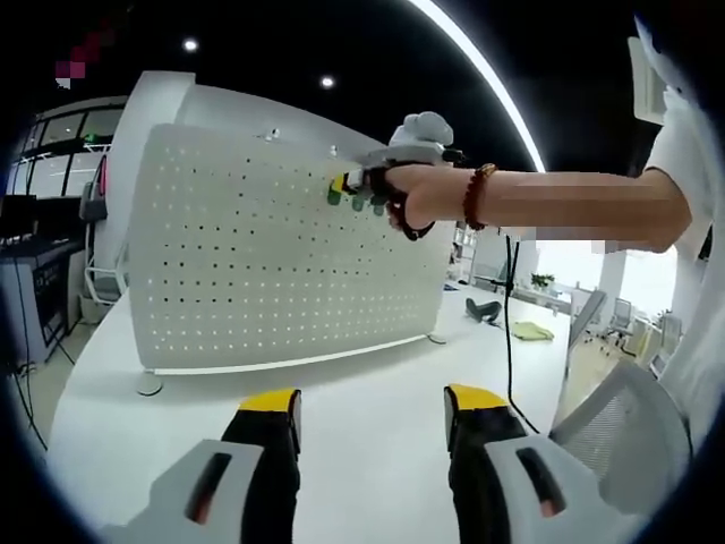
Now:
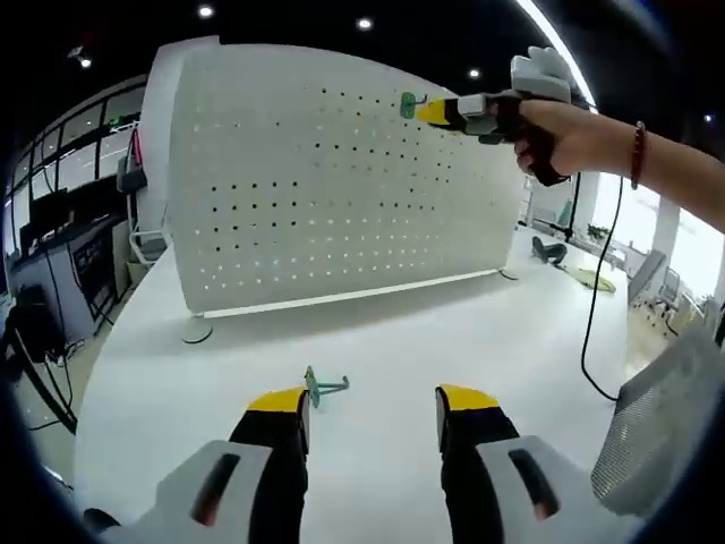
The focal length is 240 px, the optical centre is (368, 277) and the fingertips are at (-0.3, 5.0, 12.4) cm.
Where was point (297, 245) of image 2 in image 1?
[241, 309]
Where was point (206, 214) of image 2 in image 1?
[161, 270]
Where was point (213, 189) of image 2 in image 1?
[166, 246]
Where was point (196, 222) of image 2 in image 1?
[152, 276]
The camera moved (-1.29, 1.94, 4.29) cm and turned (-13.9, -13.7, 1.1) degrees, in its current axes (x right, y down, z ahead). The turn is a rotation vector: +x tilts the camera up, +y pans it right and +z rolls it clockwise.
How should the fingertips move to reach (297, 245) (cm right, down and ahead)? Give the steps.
Match in image 1: (241, 309)
Lens distortion: too large to triangulate
Depth by eye ≈ 31.2 cm
Right of the camera ≈ -9.6 cm
Down from the camera ≈ -4.4 cm
Offset = (right, down, depth) - fingertips = (-9.6, -4.4, 31.2) - (-0.3, 5.0, 12.4) = (-9.3, -9.4, 18.8) cm
Would closing now pinch that exact spot? no
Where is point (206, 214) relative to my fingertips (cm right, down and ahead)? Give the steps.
Match in image 1: (161, 270)
Lens distortion: too large to triangulate
Depth by eye ≈ 23.7 cm
Right of the camera ≈ -19.8 cm
Down from the camera ≈ -7.7 cm
Offset = (right, down, depth) - fingertips = (-19.8, -7.7, 23.7) - (-0.3, 5.0, 12.4) = (-19.5, -12.7, 11.3) cm
Would closing now pinch that exact spot? no
